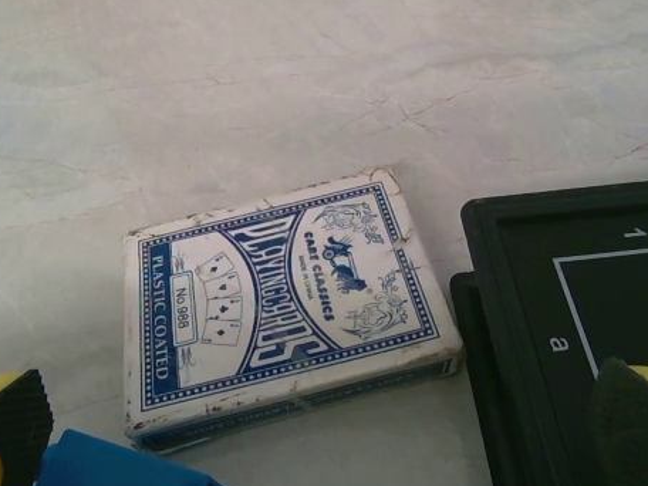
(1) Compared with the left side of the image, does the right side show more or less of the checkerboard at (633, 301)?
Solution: more
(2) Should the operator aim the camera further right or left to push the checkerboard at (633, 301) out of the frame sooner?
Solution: left
